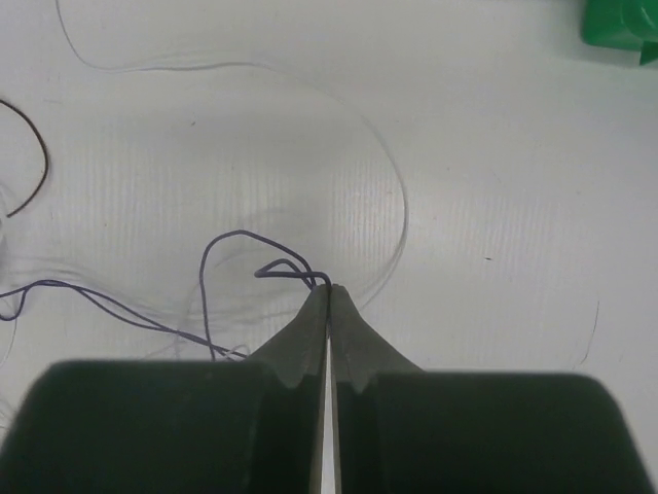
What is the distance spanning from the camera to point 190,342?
288 mm

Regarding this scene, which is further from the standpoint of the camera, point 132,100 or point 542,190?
point 542,190

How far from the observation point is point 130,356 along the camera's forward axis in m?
0.285

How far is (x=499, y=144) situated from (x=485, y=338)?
14.7cm

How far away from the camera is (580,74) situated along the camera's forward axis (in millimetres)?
297

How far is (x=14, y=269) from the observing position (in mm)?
271

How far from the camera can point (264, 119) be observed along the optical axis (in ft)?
0.911

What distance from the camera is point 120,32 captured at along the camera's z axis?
10.33 inches

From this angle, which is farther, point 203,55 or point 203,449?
point 203,55

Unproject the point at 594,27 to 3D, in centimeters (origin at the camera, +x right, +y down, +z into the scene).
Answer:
(17.9, -14.9, 27.5)

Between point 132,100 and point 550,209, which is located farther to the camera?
point 550,209

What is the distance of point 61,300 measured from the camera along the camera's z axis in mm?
276

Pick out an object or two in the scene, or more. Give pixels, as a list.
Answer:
- purple wire [245,234]

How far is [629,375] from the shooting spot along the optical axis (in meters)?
0.327

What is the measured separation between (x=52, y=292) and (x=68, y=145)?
0.101m

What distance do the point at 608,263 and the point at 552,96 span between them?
0.137 m

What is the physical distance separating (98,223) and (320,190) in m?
0.154

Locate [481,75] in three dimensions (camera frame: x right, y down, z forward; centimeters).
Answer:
(10.8, -12.3, 29.0)
